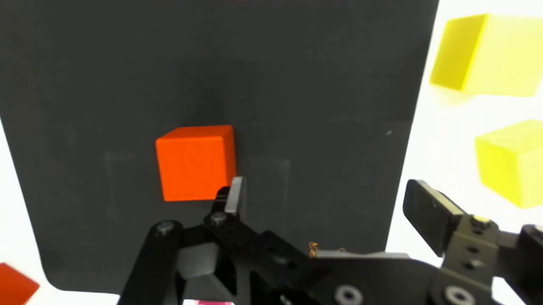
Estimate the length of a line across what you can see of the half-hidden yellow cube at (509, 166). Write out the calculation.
True size: about 6.4 cm
Opposite edges: (509, 126), (509, 200)
Size in pixels = 200 - 126 = 74 px
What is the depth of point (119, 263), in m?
0.337
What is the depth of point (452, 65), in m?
0.227
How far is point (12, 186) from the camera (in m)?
0.310
